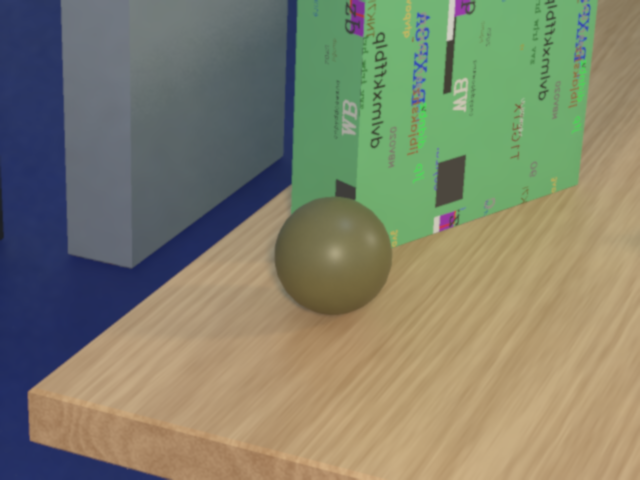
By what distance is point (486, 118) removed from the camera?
36.93 inches

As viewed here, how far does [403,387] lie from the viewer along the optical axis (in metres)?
0.77

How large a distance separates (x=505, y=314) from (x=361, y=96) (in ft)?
0.45

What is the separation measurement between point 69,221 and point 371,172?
1846 millimetres

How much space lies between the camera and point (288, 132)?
3.29 m

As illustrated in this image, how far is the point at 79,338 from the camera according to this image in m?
2.44

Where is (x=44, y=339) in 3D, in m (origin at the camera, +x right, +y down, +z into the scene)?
(-0.411, 0.148, 2.429)

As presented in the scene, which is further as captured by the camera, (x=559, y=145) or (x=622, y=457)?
(x=559, y=145)

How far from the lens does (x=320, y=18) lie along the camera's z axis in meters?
0.87

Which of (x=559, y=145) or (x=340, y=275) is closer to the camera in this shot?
(x=340, y=275)

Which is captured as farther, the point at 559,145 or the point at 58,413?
the point at 559,145

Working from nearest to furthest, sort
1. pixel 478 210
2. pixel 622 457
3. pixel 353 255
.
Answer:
pixel 622 457 → pixel 353 255 → pixel 478 210

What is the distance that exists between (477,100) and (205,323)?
21.7 cm

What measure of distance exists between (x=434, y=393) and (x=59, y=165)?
2.39 m

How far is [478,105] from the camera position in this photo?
929mm

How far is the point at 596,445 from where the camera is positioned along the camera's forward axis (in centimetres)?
72.9

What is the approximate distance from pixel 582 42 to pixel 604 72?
26.8cm

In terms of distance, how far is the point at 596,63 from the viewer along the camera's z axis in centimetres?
125.7

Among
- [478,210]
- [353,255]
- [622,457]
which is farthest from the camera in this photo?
[478,210]

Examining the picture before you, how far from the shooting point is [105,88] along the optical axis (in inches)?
100.68

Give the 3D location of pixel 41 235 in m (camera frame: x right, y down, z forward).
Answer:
(-0.475, -0.008, 2.779)

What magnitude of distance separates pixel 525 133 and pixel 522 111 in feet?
0.05

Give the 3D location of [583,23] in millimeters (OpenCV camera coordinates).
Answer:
(157, -129, 970)
